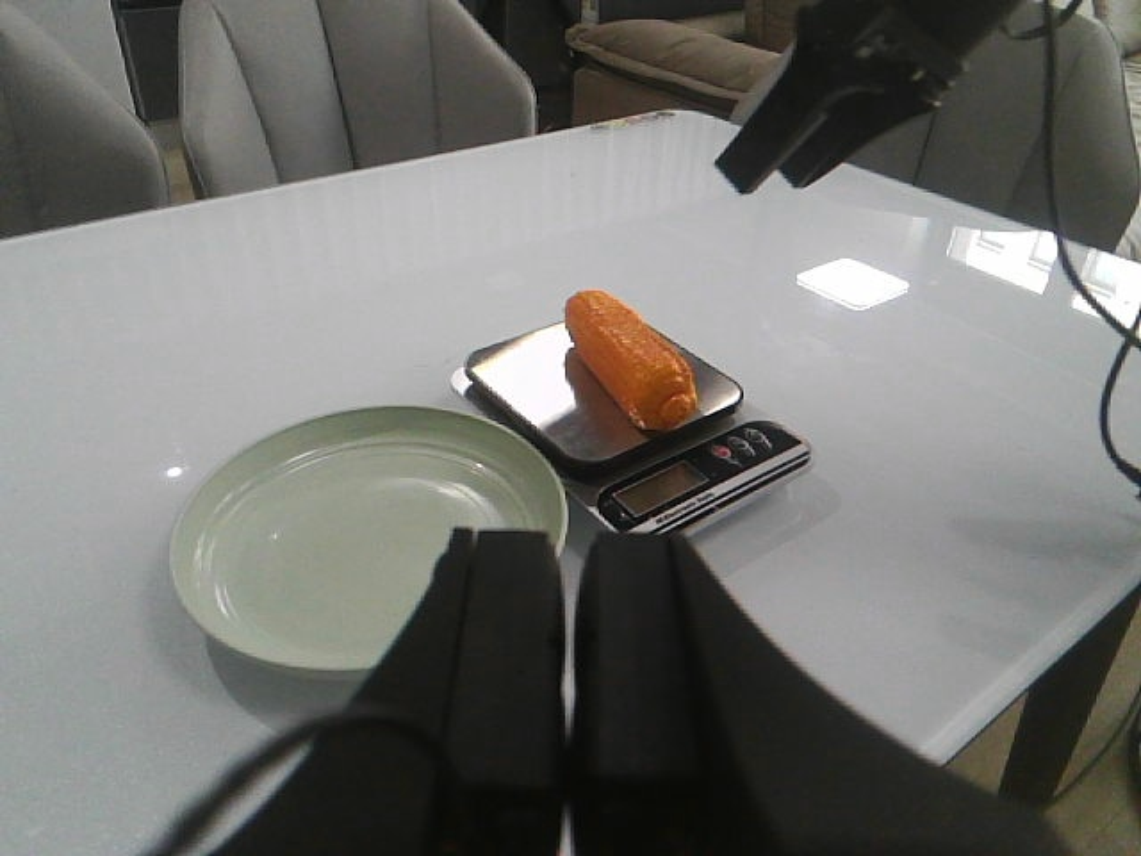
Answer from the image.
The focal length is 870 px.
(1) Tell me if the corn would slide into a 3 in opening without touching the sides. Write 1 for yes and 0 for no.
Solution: 1
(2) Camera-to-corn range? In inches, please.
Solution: 19.2 in
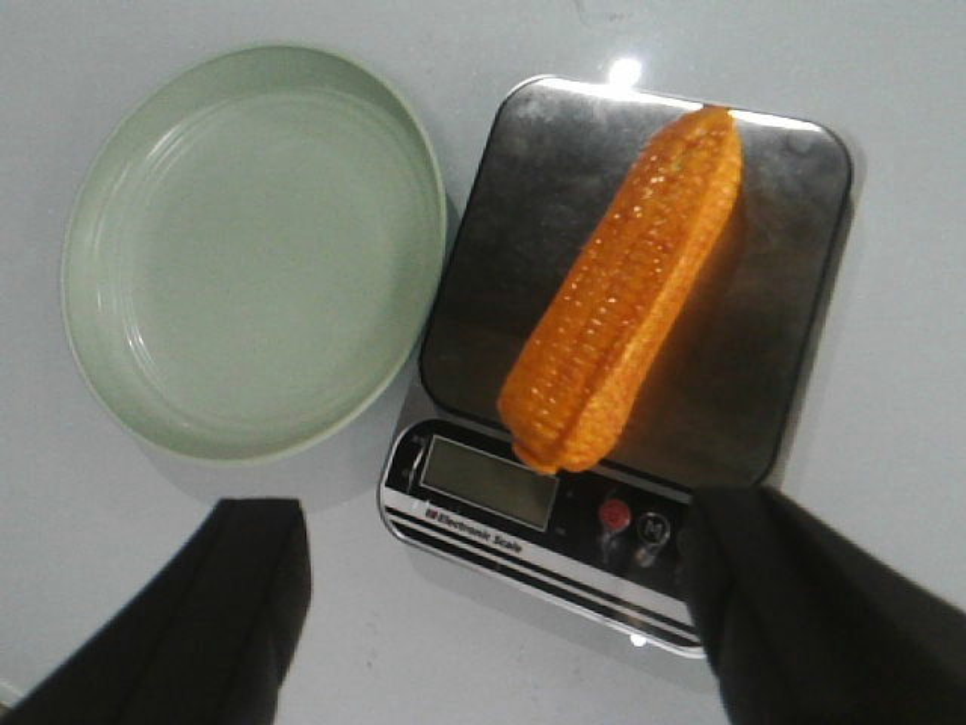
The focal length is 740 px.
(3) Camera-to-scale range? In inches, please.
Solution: 11.1 in
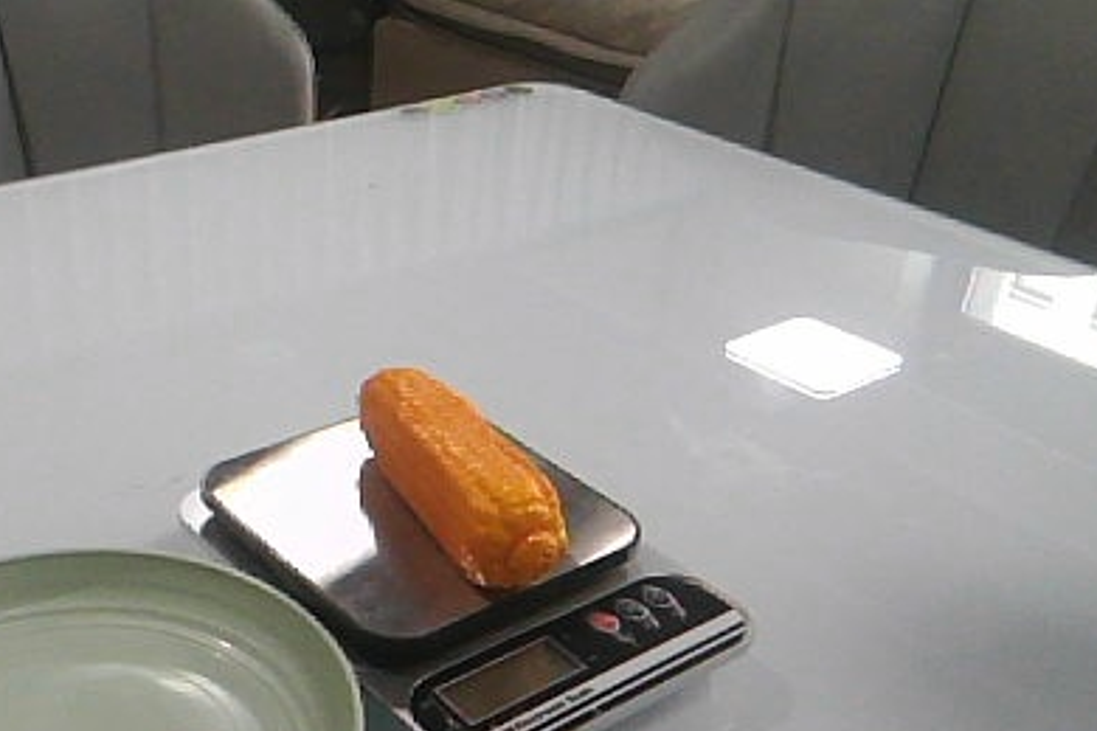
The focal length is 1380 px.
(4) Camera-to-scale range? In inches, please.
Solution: 19.3 in
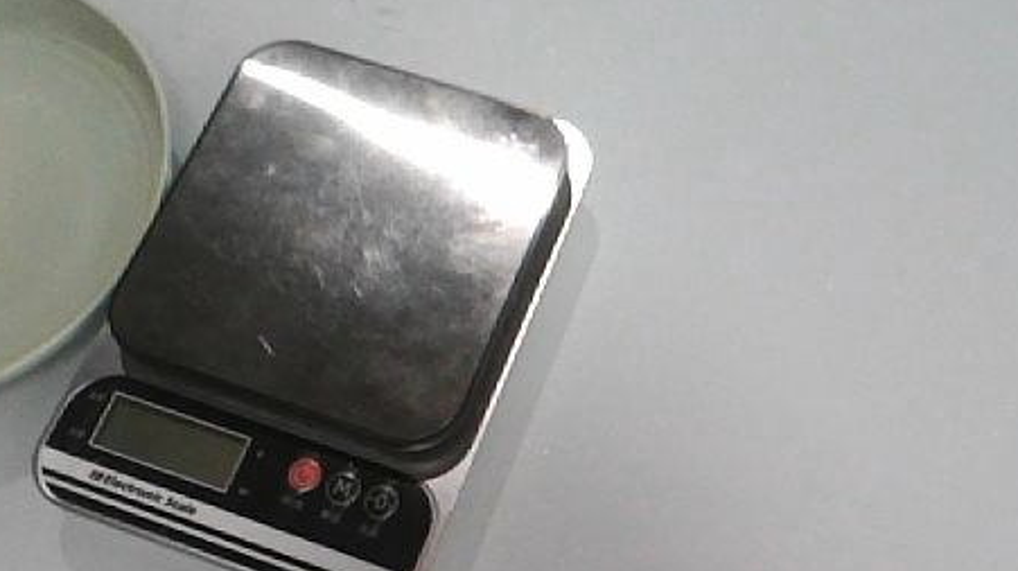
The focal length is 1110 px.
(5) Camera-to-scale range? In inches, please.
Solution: 15.5 in
